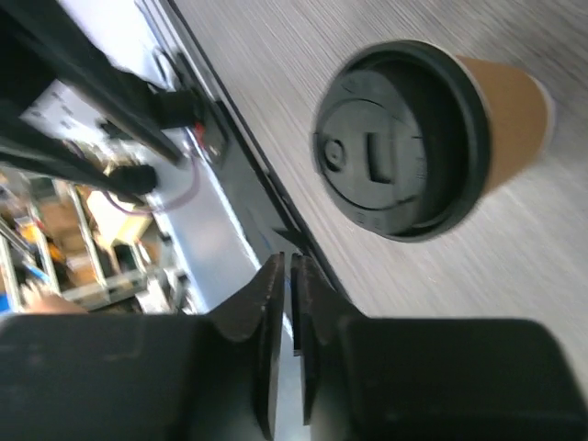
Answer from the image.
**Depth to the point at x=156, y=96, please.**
51.3 centimetres

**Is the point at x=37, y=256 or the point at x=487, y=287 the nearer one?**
The point at x=487, y=287

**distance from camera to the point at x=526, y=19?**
18.6 centimetres

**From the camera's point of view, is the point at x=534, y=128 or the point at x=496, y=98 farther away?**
The point at x=534, y=128

